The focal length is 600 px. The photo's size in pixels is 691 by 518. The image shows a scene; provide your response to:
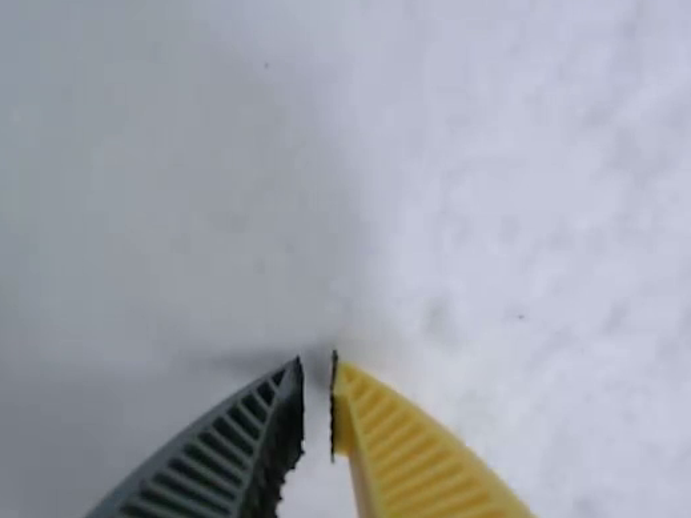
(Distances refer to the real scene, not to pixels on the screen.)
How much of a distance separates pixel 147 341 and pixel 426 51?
84 mm

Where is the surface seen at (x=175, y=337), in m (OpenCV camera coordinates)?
(-0.037, 0.017, 0.131)

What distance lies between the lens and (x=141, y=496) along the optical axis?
0.283ft

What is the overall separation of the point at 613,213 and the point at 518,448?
2.14 inches

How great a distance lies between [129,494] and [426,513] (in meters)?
0.043

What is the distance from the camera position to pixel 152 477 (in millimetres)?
89

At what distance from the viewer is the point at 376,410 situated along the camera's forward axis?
0.108m

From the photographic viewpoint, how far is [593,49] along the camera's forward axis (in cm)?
11.5

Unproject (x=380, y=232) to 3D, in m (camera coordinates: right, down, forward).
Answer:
(0.007, -0.005, 0.124)

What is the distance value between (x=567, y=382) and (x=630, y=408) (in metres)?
0.015

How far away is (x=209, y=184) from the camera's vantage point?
0.123m

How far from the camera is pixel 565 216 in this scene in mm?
122

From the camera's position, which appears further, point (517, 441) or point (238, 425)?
point (517, 441)

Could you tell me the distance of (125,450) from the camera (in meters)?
0.138

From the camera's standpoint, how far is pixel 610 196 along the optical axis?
0.121 m

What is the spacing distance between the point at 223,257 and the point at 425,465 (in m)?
0.060

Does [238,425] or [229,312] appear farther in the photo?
[229,312]

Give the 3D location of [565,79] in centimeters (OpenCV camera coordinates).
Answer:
(4.2, -3.4, 11.6)

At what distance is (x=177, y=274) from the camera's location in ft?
0.419

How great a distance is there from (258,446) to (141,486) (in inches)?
0.76

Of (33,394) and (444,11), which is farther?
(33,394)
